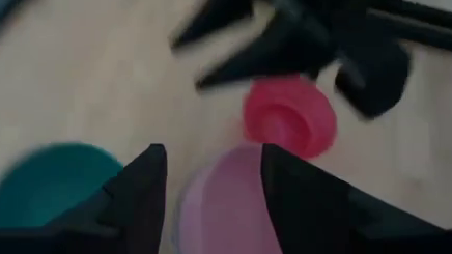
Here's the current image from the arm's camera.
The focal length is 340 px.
**Question:** What left-right shift would put the TCP in line with the teal bowl @ 62,173? Use centimeters. Roughly is fine. Answer in JSON. Positive means right.
**Answer:** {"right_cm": -15}

**Question:** Must the end effector translate rightward to align with the pink bowl @ 288,109? Answer in JSON.
**Answer:** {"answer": true}

**Question:** Gripper-frame vertical error to the teal bowl @ 62,173? Use centimeters. Roughly is fine. Answer in JSON. Use signs: + is up.
**Answer:** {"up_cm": -15}

